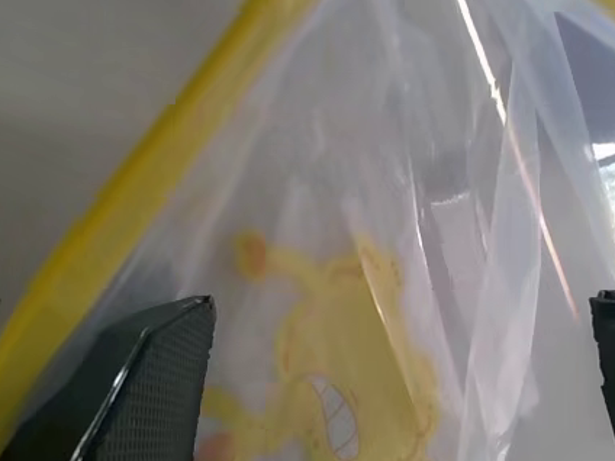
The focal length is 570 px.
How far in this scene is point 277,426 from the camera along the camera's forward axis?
0.132 metres

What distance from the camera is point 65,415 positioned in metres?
0.064

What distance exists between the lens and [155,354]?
77mm

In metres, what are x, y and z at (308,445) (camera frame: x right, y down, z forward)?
(0.000, 0.052, 0.136)

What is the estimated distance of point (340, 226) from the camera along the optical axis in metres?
0.158

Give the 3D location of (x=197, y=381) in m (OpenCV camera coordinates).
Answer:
(-0.018, 0.025, 0.093)

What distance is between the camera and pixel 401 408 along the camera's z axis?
6.27 inches

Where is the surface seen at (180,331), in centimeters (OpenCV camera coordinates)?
(-1.9, 1.5, 8.6)

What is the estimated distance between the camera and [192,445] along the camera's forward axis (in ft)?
0.295

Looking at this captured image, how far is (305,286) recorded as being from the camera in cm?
14.5

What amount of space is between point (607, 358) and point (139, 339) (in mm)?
72

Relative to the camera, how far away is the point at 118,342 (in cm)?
7.5

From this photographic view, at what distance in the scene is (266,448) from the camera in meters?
0.128
